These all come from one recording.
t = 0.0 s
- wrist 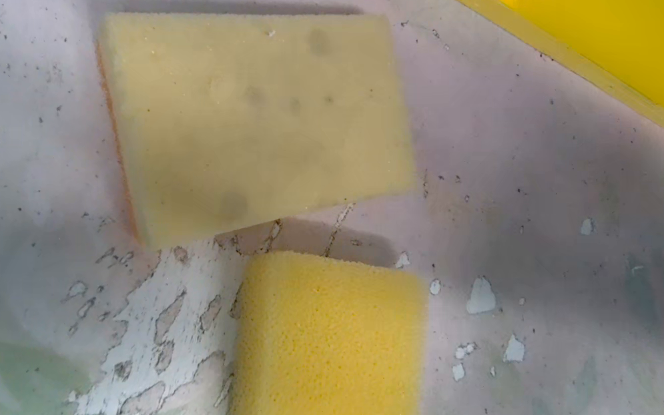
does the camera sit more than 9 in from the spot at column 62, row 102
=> nope
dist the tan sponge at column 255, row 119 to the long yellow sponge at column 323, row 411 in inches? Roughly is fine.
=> about 4 in
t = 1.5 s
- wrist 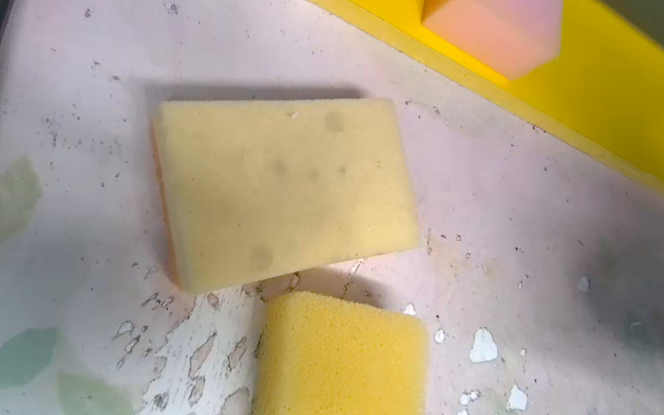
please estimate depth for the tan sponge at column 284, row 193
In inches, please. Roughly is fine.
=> about 7 in
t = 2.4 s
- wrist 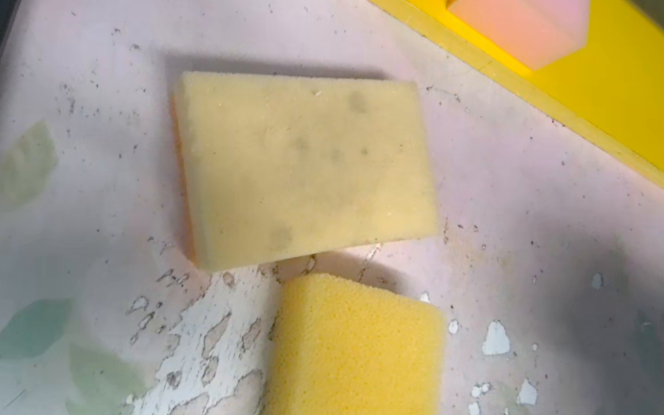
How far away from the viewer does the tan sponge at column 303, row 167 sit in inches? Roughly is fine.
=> about 7 in
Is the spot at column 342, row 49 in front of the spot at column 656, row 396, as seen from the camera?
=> yep
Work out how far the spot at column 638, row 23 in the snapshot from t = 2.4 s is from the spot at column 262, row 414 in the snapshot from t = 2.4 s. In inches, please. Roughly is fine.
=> about 14 in
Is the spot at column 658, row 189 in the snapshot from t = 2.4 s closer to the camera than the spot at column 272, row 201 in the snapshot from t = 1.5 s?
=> nope
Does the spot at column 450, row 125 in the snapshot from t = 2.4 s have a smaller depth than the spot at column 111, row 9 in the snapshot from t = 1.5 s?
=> nope
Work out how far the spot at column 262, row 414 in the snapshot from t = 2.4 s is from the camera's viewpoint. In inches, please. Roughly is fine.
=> about 7 in
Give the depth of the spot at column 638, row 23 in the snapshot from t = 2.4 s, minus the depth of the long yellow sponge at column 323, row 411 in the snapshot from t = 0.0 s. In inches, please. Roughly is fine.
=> 8 in
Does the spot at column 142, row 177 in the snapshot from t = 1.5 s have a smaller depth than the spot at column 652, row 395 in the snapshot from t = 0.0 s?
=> yep
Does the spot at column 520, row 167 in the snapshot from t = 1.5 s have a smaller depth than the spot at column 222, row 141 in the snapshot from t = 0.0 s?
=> nope
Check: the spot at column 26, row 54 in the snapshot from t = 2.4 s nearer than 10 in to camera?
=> yep
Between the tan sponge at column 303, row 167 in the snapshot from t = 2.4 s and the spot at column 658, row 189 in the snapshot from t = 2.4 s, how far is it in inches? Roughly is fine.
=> about 12 in
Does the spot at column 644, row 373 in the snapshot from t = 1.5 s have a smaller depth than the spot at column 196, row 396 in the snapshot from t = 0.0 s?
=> nope
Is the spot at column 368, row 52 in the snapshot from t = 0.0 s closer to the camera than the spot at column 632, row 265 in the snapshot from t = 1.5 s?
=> yep
